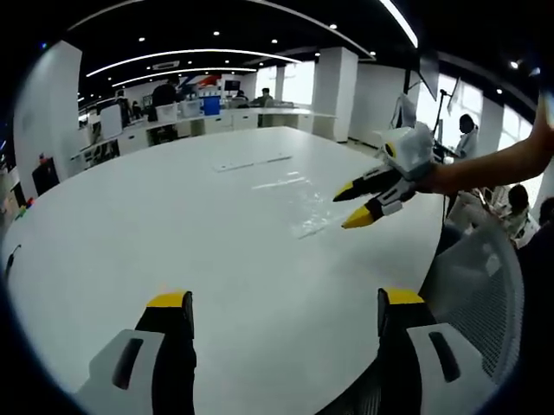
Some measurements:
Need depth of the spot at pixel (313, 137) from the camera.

1081 mm

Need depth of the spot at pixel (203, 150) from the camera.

722 mm

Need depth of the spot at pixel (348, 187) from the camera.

302 mm

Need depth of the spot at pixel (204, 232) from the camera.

318 mm

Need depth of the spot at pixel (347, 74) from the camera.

3605 mm

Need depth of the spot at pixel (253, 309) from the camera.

207 mm

